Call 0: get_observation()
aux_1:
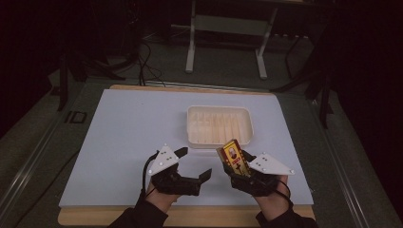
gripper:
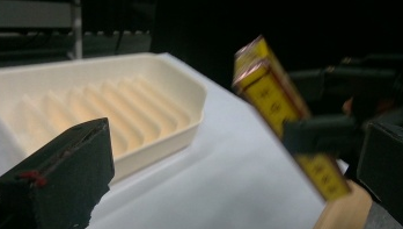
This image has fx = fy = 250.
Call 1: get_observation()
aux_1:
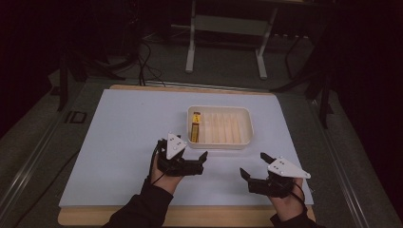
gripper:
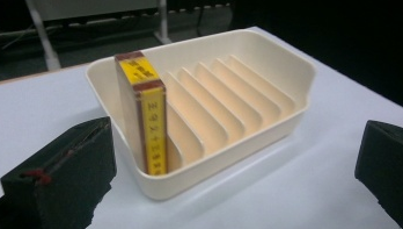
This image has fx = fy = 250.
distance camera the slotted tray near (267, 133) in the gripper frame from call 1 0.279 m.
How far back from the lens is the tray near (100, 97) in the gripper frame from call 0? 0.336 m.
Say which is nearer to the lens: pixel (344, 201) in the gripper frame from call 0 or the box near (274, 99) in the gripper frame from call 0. The box near (274, 99) in the gripper frame from call 0.
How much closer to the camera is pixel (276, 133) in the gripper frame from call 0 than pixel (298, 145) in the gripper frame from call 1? 0.159 m.
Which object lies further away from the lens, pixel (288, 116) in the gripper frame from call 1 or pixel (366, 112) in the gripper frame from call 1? Pixel (366, 112) in the gripper frame from call 1.
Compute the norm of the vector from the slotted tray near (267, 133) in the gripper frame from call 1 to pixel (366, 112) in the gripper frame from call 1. 0.216 m.
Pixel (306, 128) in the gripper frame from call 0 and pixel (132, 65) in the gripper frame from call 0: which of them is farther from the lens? Pixel (132, 65) in the gripper frame from call 0.
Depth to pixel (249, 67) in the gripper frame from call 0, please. 0.152 m.
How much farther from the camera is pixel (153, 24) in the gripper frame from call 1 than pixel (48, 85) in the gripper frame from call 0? 1.803 m.
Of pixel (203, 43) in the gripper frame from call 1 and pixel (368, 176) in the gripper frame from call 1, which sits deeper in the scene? Pixel (203, 43) in the gripper frame from call 1.
